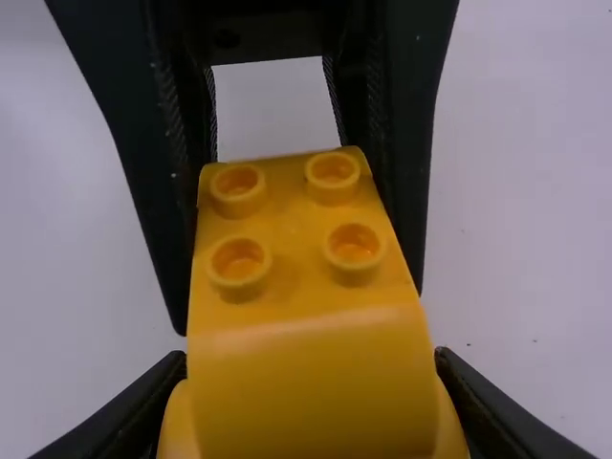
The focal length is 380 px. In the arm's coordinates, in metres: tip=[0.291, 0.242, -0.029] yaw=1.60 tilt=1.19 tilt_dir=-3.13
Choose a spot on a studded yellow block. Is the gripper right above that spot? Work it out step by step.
Studded yellow block: pixel (311, 353)
Spot straight below the gripper: (309, 371)
Offset right in the image ≈ -0.002 m
Offset up in the image ≈ -0.013 m (as if seen from straight overhead; perspective puts the point's pixel above the landing spot)
Image right, in the arm's axes = (cos(yaw), sin(yaw)) = (cos(1.60), sin(1.60)) = (-0.029, 1.000)
Image up, in the arm's axes = (-sin(yaw), cos(yaw)) = (-1.000, -0.029)
Move = offset right × image right + offset up × image up = -0.002 × (-0.029, 1.000) + (-0.013) × (-1.000, -0.029) = (0.013, -0.002) m
Goal = tip + move = (0.291, 0.242) + (0.013, -0.002) = (0.304, 0.240) m
Distance to move = √(0.013² + (-0.002)²) = 0.013 m
Lined up (within 0.02 m)? 0.013 < 0.02, so yes
